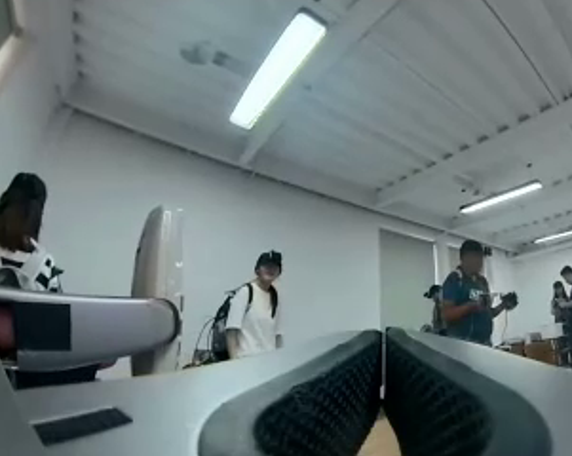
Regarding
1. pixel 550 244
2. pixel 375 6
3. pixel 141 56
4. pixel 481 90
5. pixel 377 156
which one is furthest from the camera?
pixel 550 244

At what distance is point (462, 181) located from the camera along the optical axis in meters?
3.51

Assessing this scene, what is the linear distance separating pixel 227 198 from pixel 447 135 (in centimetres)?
270.7

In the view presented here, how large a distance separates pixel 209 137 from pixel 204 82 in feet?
2.90

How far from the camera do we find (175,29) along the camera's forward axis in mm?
2033

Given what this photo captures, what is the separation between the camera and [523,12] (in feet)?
3.80

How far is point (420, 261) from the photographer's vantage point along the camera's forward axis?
15.770 ft

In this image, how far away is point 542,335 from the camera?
4.23 metres

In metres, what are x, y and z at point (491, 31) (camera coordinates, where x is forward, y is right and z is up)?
(1.394, 1.384, 1.414)

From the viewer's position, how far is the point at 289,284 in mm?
3772

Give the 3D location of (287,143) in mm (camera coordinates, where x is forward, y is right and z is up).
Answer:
(3344, -4, 982)

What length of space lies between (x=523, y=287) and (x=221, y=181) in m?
6.15

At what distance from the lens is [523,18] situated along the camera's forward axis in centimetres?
119.8

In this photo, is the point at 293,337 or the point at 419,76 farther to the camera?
the point at 293,337

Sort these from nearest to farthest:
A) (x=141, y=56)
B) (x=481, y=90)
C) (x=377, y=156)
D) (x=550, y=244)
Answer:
(x=481, y=90), (x=141, y=56), (x=377, y=156), (x=550, y=244)

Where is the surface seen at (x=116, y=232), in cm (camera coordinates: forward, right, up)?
(313.9, -182.9, -8.6)

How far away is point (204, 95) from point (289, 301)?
2.55 meters

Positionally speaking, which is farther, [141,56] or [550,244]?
[550,244]

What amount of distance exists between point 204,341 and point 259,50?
2.96 m

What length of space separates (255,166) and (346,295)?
216.4cm

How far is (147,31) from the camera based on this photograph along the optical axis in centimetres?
208.3

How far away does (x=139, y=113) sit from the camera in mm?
3145

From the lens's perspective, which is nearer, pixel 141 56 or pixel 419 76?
pixel 419 76
